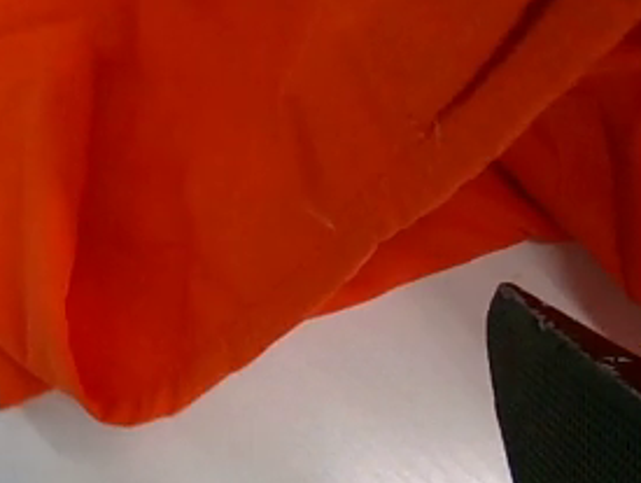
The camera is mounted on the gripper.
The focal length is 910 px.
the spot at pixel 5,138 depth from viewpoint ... 29.8 cm
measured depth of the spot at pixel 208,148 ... 29.2 cm
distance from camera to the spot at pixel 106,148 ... 30.8 cm
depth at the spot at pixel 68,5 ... 32.6 cm
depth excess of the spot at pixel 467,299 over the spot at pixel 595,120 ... 4.2 cm
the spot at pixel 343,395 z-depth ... 30.1 cm
